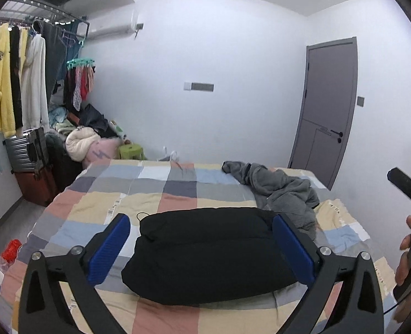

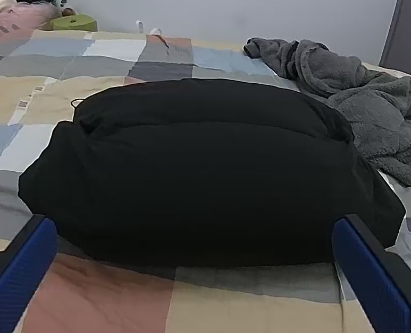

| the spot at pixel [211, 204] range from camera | 0.345 metres |
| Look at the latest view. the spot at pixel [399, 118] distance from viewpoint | 0.620 metres |
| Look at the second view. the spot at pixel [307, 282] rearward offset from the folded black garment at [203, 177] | 0.053 metres |
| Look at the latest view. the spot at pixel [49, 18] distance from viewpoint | 1.501 metres |
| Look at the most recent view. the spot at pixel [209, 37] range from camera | 1.851 metres |
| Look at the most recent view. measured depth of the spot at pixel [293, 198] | 0.360 metres |
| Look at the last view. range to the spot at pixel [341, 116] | 0.539 metres |
